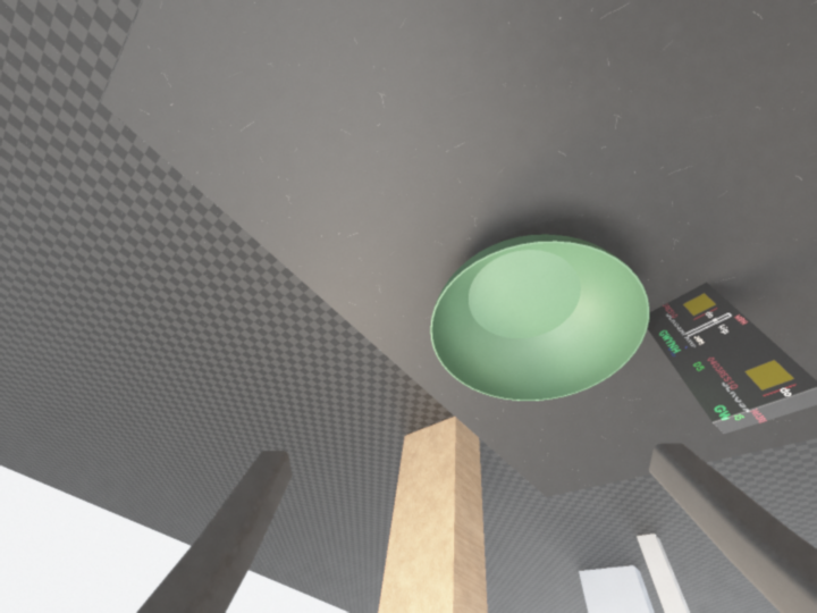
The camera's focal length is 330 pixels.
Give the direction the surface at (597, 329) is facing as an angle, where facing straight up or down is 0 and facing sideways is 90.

52°

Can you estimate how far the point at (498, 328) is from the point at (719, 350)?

25 cm

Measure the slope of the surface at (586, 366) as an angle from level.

68°

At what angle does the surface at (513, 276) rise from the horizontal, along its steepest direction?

0°

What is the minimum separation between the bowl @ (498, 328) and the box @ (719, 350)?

4 cm

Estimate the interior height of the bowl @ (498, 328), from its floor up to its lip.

8 cm

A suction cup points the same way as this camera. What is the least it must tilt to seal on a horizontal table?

37°

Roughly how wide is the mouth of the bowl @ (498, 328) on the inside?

25 cm

